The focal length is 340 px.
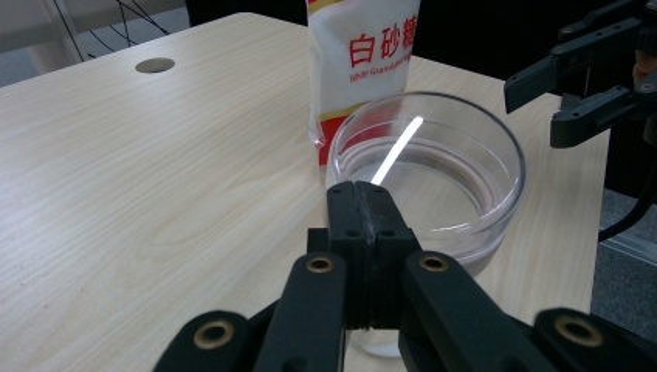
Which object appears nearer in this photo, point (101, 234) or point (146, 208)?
point (101, 234)

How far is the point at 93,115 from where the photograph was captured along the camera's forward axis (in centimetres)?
35.2

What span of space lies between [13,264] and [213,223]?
0.417ft

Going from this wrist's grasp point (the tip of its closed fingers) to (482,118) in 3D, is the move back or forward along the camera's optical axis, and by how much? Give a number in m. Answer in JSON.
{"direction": "forward", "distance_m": 0.047}

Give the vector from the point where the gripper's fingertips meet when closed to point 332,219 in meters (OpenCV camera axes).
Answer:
(-0.009, 0.001, -0.023)

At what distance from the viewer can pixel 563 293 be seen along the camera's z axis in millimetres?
220

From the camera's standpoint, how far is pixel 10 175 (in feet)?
0.917

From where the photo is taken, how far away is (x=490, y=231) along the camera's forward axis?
4.42 inches

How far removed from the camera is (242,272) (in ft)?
0.733

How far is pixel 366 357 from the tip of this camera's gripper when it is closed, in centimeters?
11.6

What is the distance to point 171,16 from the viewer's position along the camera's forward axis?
1277 mm

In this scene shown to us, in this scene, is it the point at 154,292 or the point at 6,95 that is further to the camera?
the point at 6,95

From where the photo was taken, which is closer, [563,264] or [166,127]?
[563,264]

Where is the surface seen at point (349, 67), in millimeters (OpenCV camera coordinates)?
(14, -80, 227)

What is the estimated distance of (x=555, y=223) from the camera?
0.265 metres

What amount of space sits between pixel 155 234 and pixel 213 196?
5.2 cm

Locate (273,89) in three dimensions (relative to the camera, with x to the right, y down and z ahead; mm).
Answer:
(-68, -119, 411)

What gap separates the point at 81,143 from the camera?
316 millimetres

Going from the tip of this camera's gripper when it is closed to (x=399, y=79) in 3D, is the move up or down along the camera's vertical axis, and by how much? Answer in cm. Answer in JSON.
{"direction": "up", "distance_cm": 8.9}

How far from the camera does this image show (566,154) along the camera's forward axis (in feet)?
1.102

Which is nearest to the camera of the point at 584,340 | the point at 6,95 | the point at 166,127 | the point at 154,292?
the point at 584,340

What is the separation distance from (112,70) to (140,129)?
0.159 metres

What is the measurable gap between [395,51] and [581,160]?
233mm

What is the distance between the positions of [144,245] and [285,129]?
174 millimetres

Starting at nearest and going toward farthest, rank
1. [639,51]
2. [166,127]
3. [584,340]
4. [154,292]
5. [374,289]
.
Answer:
[584,340] < [374,289] < [154,292] < [639,51] < [166,127]

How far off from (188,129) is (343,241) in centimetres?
30.7

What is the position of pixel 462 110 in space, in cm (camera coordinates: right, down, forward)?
(6.5, -3.7, 16.4)
